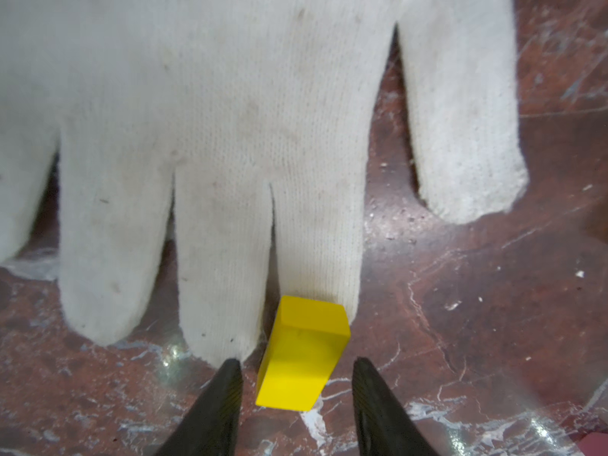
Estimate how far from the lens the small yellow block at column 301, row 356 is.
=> 3.6 in.
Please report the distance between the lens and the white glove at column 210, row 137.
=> 2.7 in.
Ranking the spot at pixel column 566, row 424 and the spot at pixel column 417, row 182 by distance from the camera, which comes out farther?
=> The spot at pixel column 566, row 424.
